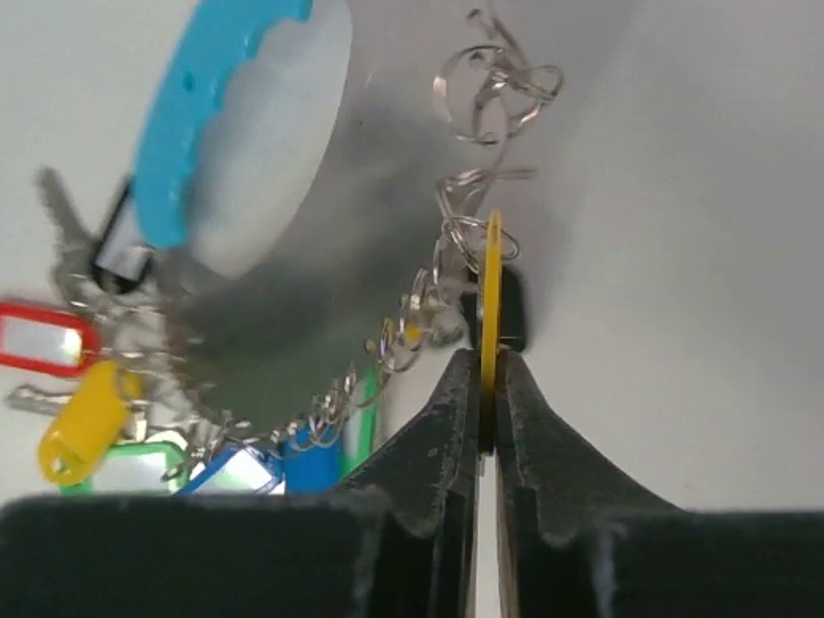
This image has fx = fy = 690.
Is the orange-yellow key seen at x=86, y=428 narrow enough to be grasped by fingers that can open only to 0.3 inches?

No

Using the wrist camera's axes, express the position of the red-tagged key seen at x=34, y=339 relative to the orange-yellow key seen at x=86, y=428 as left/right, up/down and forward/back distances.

Left: 0.9 inches, up: 1.2 inches, forward: 0.2 inches

